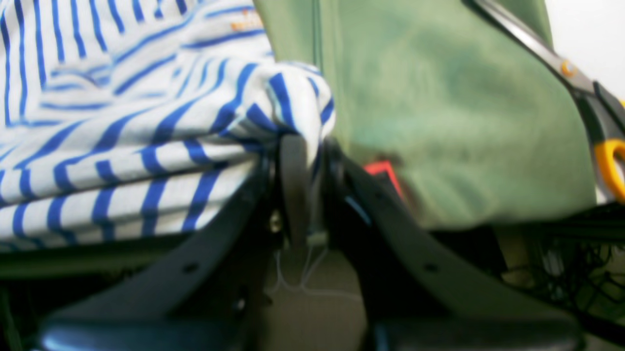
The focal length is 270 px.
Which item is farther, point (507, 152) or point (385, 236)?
point (507, 152)

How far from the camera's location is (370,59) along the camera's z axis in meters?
0.196

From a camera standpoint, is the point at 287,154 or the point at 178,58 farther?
the point at 178,58

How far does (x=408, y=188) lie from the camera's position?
0.178 meters

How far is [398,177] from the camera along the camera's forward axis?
0.591ft

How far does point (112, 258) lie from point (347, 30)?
0.728 feet

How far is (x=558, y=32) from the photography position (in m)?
0.199

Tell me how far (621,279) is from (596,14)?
1015 mm

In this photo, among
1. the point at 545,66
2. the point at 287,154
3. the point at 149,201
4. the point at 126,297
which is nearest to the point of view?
the point at 126,297

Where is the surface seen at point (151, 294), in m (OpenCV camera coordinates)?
(-0.031, 0.023, 0.051)

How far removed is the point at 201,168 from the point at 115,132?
56 mm

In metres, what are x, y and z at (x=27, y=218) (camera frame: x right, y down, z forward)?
(-0.164, 0.024, 0.151)

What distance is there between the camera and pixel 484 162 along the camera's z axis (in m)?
0.181

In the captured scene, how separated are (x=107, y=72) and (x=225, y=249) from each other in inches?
7.44

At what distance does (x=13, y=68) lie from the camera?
0.187 m

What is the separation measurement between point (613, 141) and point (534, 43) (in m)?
0.088

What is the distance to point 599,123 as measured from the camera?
0.185 metres

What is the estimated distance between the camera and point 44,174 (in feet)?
0.492

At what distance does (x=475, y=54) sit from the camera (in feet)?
0.639

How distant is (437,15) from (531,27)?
2.78 inches

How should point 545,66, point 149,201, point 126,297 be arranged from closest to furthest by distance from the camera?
point 126,297
point 149,201
point 545,66

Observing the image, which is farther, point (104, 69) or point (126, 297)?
point (104, 69)

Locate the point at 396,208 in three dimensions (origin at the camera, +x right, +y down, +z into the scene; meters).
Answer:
(0.024, 0.009, 0.078)
